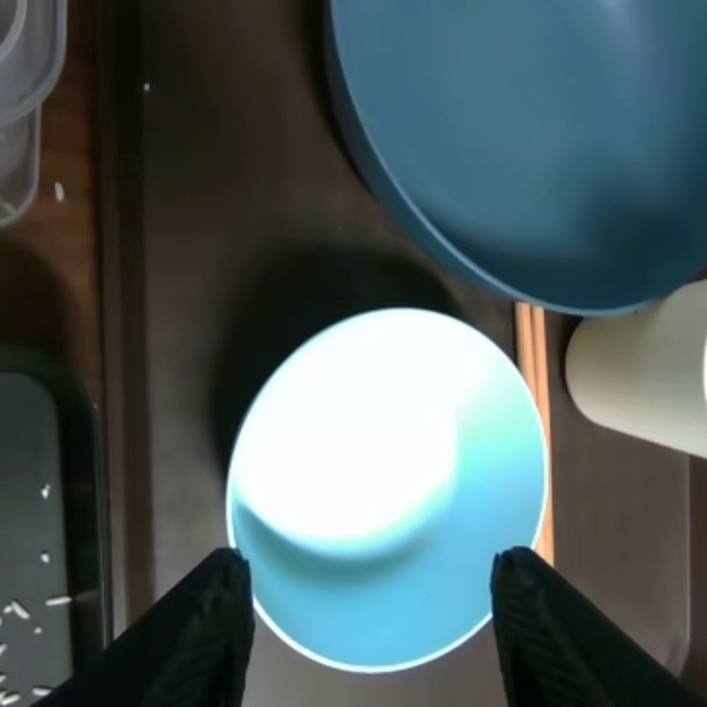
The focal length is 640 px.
Suppose you drive the end effector forward by 7.6 in. Would you still come up short of the light blue bowl @ (387,470)? no
Could you work out how far sideways the hand needs to shift to line up with the light blue bowl @ (387,470)? Measure in inches. right by 0.3 in
